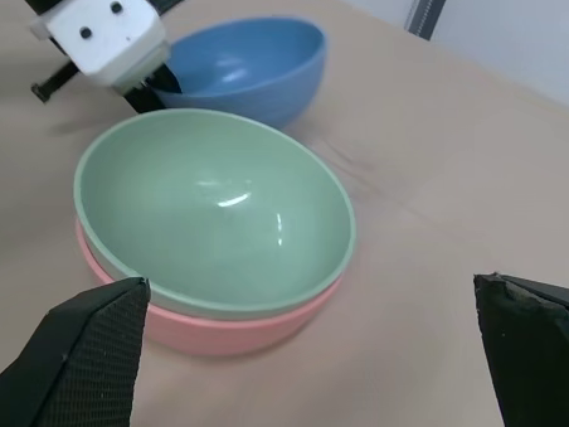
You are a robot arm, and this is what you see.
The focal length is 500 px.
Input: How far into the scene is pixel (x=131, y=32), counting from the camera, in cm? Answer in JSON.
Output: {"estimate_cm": 24.6}
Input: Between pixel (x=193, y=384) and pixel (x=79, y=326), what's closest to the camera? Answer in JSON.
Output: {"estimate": "pixel (x=79, y=326)"}
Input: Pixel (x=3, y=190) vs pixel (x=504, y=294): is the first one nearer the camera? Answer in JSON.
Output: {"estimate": false}
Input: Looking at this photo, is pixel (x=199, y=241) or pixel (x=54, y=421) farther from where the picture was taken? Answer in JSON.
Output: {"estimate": "pixel (x=199, y=241)"}
